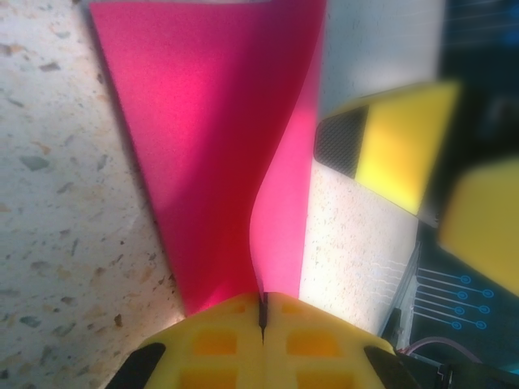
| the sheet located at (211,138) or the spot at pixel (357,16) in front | the sheet located at (211,138) |
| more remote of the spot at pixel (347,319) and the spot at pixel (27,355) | the spot at pixel (347,319) |
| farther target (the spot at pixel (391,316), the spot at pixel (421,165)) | the spot at pixel (391,316) |
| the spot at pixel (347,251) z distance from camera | 0.229 metres |
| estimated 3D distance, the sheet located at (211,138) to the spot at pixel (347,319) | 0.220 metres |
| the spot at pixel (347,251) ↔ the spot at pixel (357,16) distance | 0.152 metres |
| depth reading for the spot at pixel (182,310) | 0.096 metres |
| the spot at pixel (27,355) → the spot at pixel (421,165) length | 0.139 metres |
